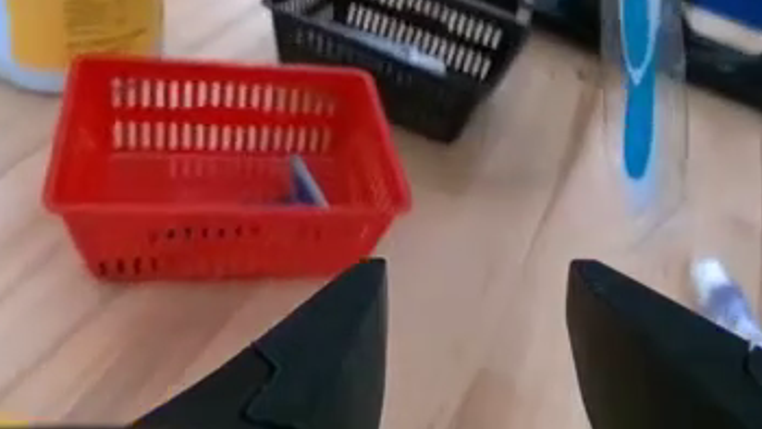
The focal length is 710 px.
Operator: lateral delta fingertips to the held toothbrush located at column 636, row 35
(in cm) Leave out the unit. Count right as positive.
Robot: 5.8
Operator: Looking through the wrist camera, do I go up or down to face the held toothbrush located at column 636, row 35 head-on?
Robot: up
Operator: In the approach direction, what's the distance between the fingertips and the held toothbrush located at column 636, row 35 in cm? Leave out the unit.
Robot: 12.6
